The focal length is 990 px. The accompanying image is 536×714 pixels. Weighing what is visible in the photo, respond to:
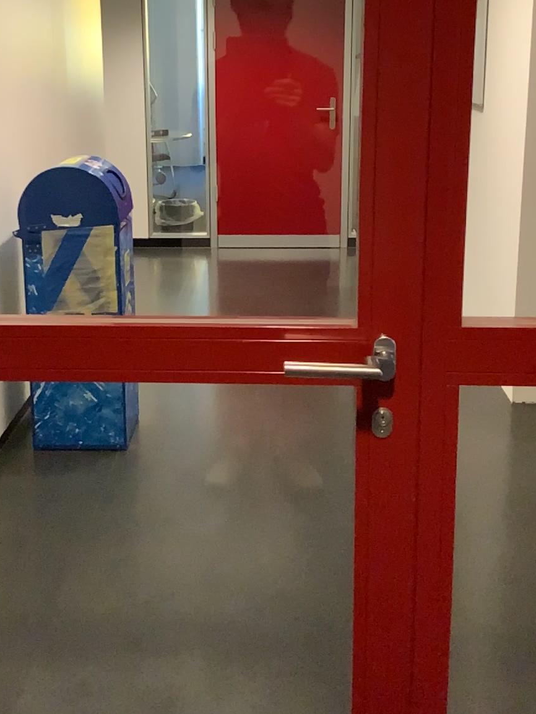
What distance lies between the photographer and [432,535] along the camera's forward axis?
1573 mm

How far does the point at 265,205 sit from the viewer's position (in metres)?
3.15

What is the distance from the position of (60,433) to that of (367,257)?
8.24 feet

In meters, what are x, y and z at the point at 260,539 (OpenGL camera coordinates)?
(-0.03, -0.57, -3.16)

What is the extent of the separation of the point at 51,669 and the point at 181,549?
685 mm

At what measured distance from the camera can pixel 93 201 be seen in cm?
354

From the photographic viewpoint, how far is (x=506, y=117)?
437 cm

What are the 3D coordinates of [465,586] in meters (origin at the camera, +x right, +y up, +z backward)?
(0.55, -0.64, -2.91)

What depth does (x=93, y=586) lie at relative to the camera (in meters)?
2.87

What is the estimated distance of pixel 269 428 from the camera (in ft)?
13.1

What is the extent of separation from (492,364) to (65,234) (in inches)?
94.6

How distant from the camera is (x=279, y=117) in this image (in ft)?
10.4

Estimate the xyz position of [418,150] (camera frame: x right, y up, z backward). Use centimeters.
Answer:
(21, 29, -139)

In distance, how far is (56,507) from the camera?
132 inches

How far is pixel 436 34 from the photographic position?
53.1 inches

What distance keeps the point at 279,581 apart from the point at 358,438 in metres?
1.47
